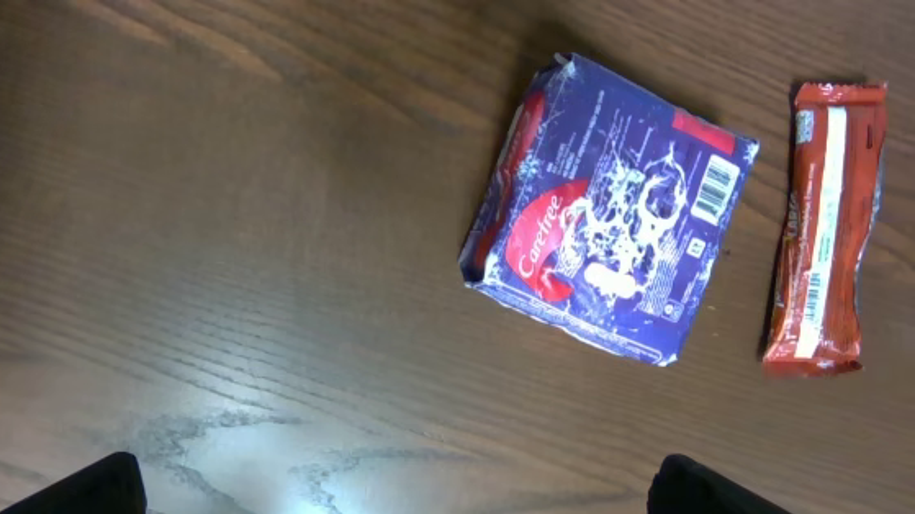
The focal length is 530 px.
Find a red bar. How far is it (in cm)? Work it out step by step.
Location: (820, 221)
Endpoints: (808, 375), (843, 83)
Size in pixels = √((843 − 808)² + (375 − 83)²) = 294 px
True size ≈ 18.0 cm
Distance = focal length × true size / size in pixels = 530 × 18.0 / 294 = 32.4 cm
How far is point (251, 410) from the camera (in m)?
0.31
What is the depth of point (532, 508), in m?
0.34
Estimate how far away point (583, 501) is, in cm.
34.2
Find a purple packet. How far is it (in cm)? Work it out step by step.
Location: (613, 213)
Endpoints: (560, 328), (653, 94)
Size in pixels = √((653 − 560)² + (328 − 94)²) = 252 px
True size ≈ 12.6 cm
Distance = focal length × true size / size in pixels = 530 × 12.6 / 252 = 26.5 cm
